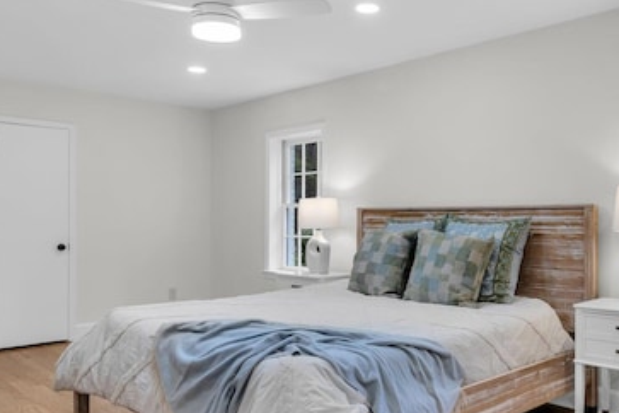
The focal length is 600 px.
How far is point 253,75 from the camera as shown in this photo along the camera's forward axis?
5343 mm

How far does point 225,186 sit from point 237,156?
1.29 ft

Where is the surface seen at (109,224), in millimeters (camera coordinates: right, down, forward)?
(-1919, 193, 6255)

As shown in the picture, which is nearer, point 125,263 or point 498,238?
point 498,238

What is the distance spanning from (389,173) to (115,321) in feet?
8.03

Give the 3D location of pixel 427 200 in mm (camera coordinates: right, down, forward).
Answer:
(890, -44, 4454)

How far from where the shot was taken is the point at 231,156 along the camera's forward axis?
21.9 feet

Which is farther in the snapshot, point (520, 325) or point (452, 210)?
point (452, 210)

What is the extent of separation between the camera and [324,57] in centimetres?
466

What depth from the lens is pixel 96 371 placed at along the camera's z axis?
3.16 meters

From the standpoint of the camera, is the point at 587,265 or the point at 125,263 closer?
the point at 587,265

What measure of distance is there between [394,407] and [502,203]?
2146mm

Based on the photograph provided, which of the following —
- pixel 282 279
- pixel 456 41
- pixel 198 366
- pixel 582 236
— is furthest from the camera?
pixel 282 279

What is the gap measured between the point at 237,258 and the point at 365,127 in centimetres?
225

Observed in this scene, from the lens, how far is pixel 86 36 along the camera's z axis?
4.42 m

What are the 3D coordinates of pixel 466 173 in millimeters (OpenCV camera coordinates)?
(1117, -237, 4175)

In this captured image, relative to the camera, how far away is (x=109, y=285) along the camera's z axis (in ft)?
20.4

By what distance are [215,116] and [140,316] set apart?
4126 millimetres

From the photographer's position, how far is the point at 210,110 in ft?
22.9

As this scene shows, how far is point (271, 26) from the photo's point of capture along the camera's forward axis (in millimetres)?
4031

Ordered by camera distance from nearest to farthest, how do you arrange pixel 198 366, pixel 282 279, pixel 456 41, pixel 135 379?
1. pixel 198 366
2. pixel 135 379
3. pixel 456 41
4. pixel 282 279

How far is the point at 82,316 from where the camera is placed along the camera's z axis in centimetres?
606

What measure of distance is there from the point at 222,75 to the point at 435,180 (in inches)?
84.0
